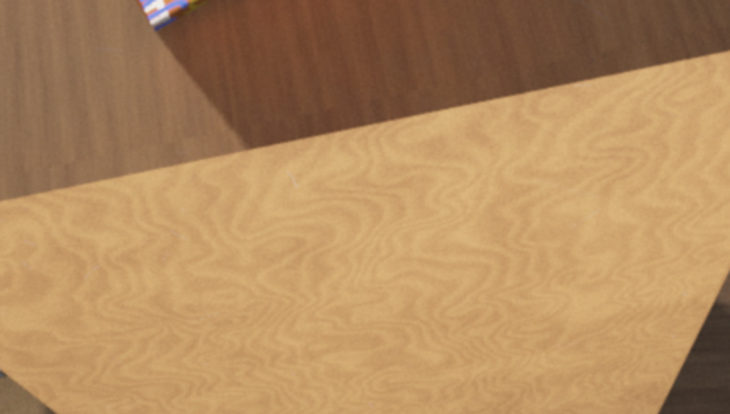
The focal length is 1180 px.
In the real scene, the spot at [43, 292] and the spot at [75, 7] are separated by 6.5 cm, point to point.
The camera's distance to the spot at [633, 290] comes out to 32.8 cm.
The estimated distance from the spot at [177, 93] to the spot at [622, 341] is 19.4 cm.
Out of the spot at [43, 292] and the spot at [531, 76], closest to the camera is the spot at [531, 76].
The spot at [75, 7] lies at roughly 23.7 cm from the camera.
